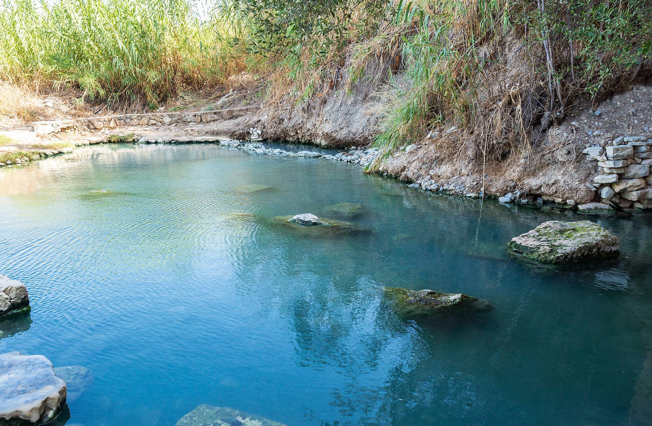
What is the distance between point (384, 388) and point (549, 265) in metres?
2.08

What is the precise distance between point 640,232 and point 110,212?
18.1 feet

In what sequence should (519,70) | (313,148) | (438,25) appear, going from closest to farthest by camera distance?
(438,25) → (519,70) → (313,148)

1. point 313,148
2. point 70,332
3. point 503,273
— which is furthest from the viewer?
point 313,148

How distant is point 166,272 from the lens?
3604mm

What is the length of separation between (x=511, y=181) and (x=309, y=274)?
3.09 meters

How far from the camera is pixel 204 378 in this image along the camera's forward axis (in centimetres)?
231

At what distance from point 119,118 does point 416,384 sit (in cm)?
1250

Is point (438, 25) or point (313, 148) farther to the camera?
point (313, 148)

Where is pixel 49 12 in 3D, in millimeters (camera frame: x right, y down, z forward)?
(-7808, -5666, 12664)

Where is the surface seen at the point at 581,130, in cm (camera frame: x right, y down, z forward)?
(287, -93, 502)

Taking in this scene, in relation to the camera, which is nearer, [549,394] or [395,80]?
[549,394]

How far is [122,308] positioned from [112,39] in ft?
37.9

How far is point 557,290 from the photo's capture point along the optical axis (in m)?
3.20

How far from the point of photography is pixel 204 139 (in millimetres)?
11289

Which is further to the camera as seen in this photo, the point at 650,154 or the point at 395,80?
the point at 395,80

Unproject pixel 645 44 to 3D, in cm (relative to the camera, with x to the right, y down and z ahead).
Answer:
(216, -114, 303)

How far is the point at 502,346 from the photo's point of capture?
2539 mm

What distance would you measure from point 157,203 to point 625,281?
493cm

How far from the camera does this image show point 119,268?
3664mm

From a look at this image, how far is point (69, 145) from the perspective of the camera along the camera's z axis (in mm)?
10047

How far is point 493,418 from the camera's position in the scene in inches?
79.5

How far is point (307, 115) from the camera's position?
1033 cm
